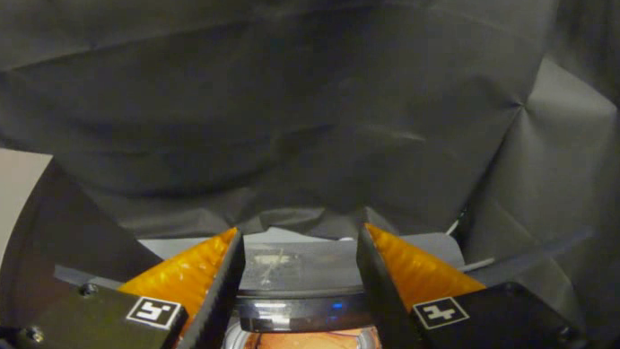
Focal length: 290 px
**Tell me how far into the scene the point at (486, 39) sits, measured from the camera. No need to be exact. Reply in plain English.**
It's roughly 37 cm from the lens.

**Depth of the black cloth wall seen at (300, 91) from the viewer? No need to be exact. Reply in plain English.**
Approximately 48 cm.

**What's the distance to the point at (191, 100) from the camera position? No need to be exact. Reply in plain English.**
It's roughly 47 cm from the lens.

**Of the two, the point at (418, 11) and the point at (152, 159), which is closest to the camera? Reply in plain English.**
It's the point at (418, 11).

**How much further from the camera does the point at (304, 110) appear to be than the point at (278, 28)? No need to be exact. Reply in plain English.**
Around 15 cm, I think.

